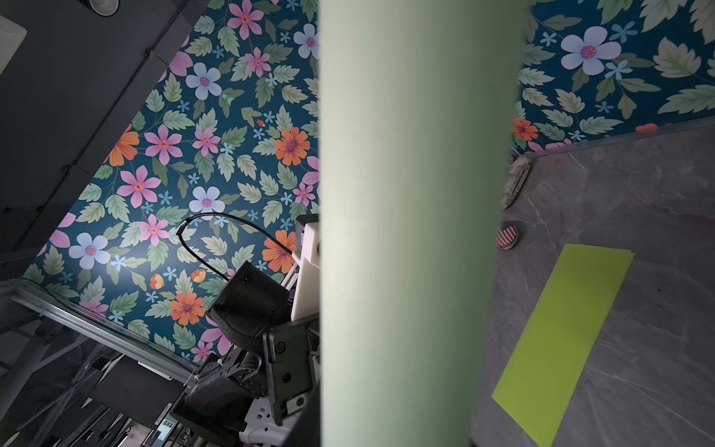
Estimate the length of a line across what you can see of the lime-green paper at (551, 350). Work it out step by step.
Real size ≈ 30.1 cm
Edges: (519, 425), (597, 246)
Apparent size = sqrt((597 - 519)^2 + (425 - 246)^2) = 195 px
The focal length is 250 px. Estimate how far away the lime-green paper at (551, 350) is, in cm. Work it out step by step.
Depth = focal length * real size / apparent size = 250 * 30.1 / 195 = 38.6 cm
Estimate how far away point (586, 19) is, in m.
0.410
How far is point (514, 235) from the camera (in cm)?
58.6
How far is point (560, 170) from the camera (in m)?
0.604
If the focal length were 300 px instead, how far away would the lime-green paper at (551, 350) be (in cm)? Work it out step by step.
Depth = focal length * real size / apparent size = 300 * 30.1 / 195 = 46.3 cm
